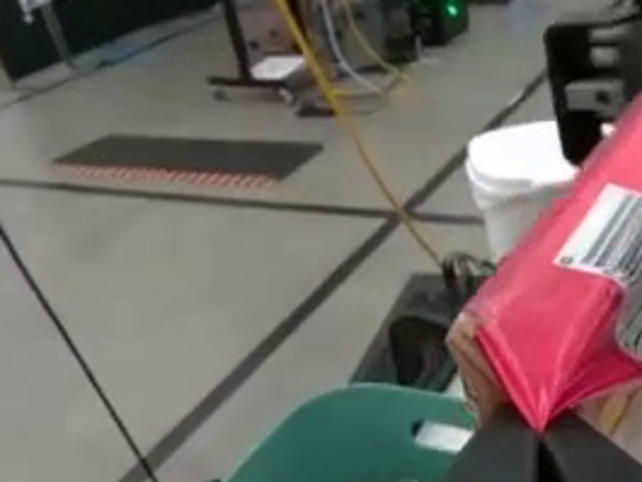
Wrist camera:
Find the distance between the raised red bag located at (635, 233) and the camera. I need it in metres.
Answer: ~0.118 m
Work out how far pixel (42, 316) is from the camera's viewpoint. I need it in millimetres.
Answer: ~2801 mm
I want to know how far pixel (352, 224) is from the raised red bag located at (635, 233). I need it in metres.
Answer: ~2.760 m
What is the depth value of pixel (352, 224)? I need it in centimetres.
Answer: ~287.6 cm
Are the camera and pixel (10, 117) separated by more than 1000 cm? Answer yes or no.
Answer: no
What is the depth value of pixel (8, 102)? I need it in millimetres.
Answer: ~5527 mm
